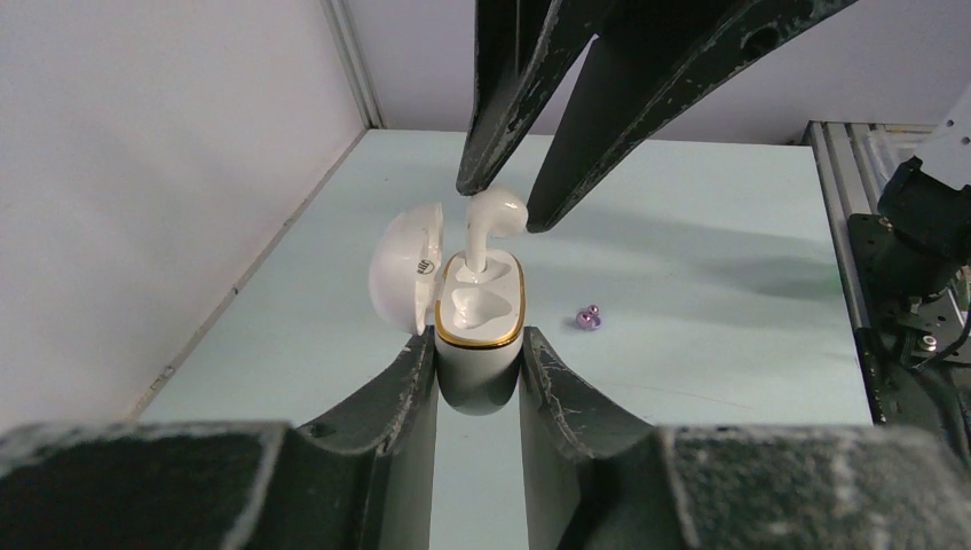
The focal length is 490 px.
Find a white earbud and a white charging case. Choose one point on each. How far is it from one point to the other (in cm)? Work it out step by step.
White earbud: pixel (497, 214), depth ≈ 13.6 cm
White charging case: pixel (419, 289), depth ≈ 12.0 cm
Offset across the image ≈ 2.8 cm
Depth offset = 13.6 - 12.0 = 1.6 cm
Total distance = √(offset across the image² + depth offset²) = √(2.8² + 1.6²) = 3.2 cm
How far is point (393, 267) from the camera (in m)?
0.120
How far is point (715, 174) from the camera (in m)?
0.669
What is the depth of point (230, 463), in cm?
3.2
